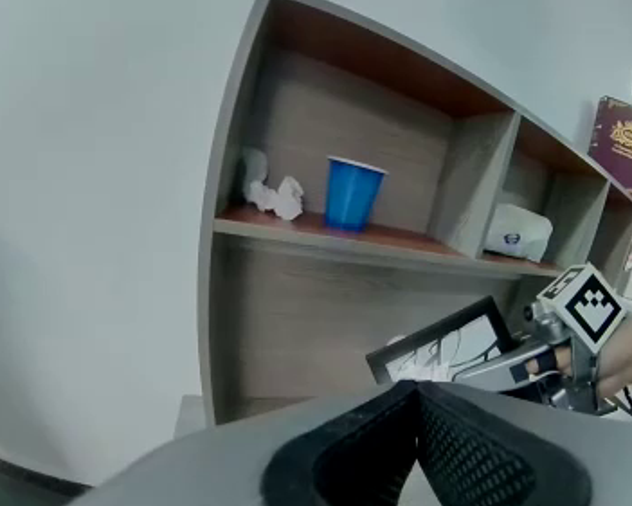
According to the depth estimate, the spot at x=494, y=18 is 317 mm from the camera.
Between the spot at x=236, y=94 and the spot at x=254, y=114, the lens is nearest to the spot at x=236, y=94.
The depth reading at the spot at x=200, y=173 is 365 mm.
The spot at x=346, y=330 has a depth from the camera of 473 mm.
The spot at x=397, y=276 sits 454 mm from the camera.
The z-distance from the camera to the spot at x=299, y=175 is 382 mm.
